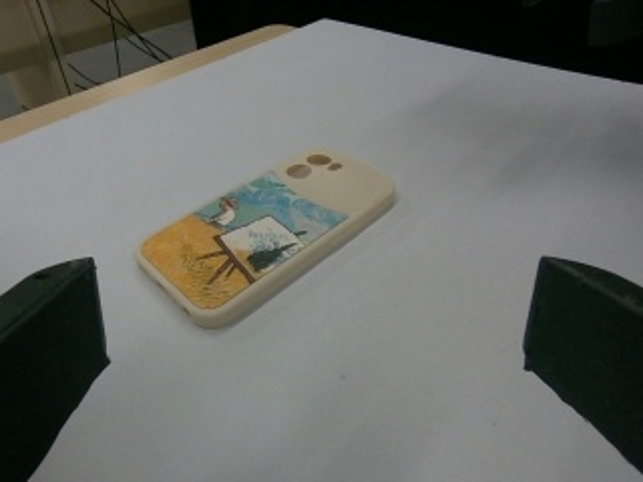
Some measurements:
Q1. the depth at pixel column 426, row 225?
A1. About 11.7 inches from the camera.

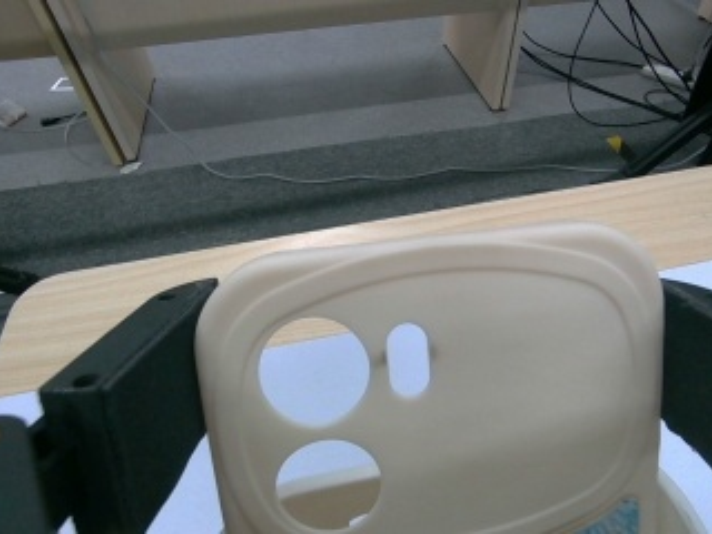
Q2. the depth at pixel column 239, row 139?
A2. About 61.8 inches from the camera.

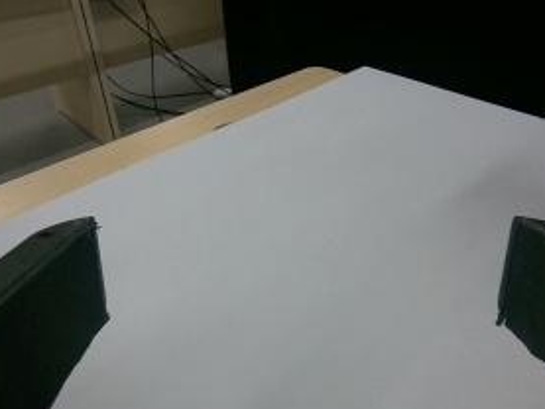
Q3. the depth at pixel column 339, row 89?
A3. About 23.1 inches from the camera.

